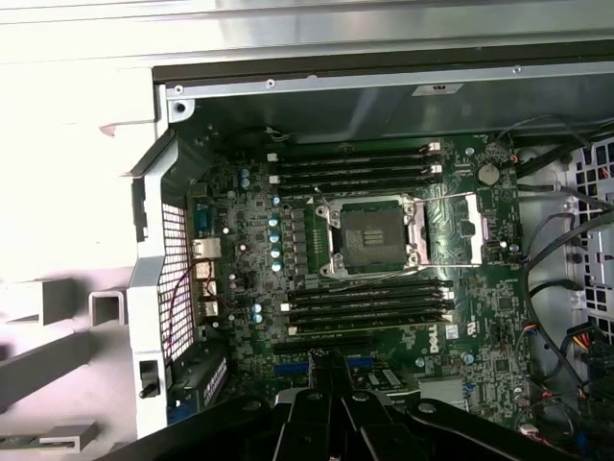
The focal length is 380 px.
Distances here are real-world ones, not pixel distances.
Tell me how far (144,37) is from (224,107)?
5.9 centimetres

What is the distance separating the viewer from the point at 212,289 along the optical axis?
33.8cm

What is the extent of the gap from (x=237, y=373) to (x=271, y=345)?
0.041 meters

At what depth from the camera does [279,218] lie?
35.3cm

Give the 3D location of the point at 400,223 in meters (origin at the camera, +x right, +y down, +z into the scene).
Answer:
(0.089, -0.013, 0.354)

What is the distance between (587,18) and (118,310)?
413 mm

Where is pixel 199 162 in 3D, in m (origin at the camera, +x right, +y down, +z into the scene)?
(-0.077, -0.054, 0.274)

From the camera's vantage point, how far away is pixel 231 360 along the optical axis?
0.352 metres

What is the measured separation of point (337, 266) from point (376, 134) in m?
0.124

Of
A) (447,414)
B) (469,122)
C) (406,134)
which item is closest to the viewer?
(447,414)

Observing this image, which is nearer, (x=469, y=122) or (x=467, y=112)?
(x=467, y=112)

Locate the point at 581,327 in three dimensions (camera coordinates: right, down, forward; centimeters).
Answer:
(24.4, 7.9, 33.1)

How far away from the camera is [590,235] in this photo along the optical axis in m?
0.307

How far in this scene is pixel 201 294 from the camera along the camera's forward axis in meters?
0.336

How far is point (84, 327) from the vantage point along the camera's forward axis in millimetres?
363

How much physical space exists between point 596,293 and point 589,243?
0.055 meters

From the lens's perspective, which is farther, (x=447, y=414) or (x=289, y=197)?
(x=289, y=197)

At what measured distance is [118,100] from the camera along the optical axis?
20.4cm

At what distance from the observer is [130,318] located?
0.202m

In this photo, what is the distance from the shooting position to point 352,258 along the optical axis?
13.88 inches

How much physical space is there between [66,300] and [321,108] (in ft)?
0.961

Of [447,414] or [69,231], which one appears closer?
[447,414]

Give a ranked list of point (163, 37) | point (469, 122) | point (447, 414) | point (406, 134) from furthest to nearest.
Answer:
1. point (406, 134)
2. point (469, 122)
3. point (163, 37)
4. point (447, 414)
